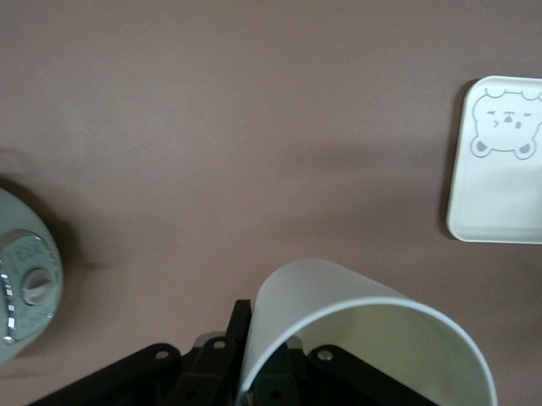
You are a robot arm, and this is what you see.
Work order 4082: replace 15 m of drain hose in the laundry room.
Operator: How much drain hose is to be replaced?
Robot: The work order calls for 15 m of drain hose.
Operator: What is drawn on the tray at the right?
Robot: It has a simple line drawing of a bear's face, shown upside down.
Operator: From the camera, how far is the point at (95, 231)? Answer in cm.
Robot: Looks like 43.6 cm.
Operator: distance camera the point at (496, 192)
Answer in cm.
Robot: Its depth is about 45.2 cm.
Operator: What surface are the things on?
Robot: They are on a plain, smooth brownish-beige surface.
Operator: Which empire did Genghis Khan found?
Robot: The Mongol Empire
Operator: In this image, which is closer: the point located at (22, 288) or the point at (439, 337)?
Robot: Looks like the point at (439, 337).
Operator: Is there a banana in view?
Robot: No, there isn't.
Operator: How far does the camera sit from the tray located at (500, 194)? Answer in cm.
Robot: Roughly 45.3 cm from the viewpoint.
